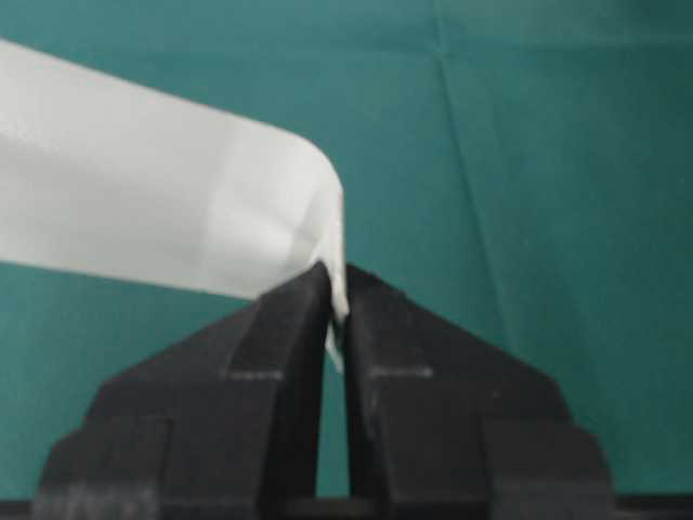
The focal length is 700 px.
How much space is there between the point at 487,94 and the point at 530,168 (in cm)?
4.9

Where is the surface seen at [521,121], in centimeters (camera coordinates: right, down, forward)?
(8.8, -7.3, 34.4)

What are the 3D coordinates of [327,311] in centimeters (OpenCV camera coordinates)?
(-0.3, 0.8, 13.9)

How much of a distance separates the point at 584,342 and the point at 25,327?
0.714 ft

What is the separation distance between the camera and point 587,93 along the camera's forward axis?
1.176 ft

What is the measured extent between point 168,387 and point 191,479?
1.6 cm

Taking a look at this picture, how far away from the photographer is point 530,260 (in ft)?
0.99

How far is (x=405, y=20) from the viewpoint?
38.0 cm

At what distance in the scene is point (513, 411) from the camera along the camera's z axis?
80mm

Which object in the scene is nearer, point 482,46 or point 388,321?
point 388,321

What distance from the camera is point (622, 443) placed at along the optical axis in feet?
0.85

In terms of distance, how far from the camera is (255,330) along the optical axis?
110 mm

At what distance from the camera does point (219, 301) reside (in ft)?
0.91

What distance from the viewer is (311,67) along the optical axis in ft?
1.16

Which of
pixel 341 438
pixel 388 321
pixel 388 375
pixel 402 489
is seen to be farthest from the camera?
pixel 341 438

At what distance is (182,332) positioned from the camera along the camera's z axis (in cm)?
27.0

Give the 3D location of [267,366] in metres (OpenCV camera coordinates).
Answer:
(-0.010, 0.013, 0.095)

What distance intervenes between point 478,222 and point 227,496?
25.3cm

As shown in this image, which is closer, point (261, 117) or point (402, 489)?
point (402, 489)

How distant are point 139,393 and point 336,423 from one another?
0.587 feet

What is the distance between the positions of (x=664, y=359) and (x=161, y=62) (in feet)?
0.87

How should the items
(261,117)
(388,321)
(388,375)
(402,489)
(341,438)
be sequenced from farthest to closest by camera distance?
(261,117) → (341,438) → (388,321) → (388,375) → (402,489)

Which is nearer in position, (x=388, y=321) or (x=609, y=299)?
(x=388, y=321)
